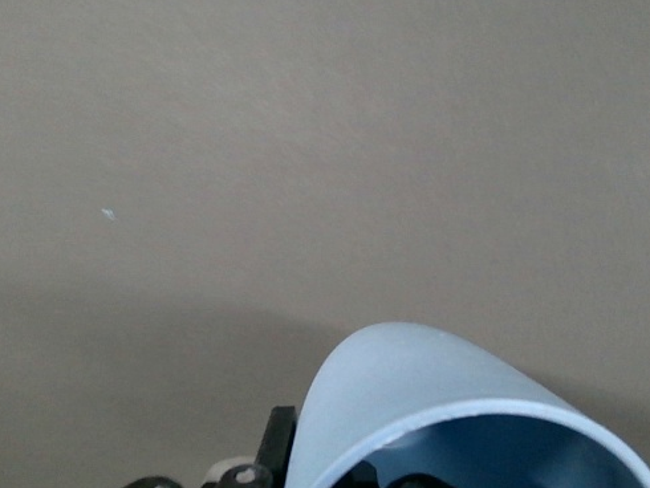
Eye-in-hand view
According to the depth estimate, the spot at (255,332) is 0.312 m from the camera.
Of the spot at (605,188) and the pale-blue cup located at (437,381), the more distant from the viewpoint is the spot at (605,188).
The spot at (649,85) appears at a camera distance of 0.256 m.
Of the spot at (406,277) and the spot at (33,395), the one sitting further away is the spot at (33,395).
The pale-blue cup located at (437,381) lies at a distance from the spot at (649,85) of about 0.222 m.
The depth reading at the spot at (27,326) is 0.353 m.
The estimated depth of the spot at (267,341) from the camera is 0.310 m.
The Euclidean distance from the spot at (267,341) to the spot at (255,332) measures 0.009 m.
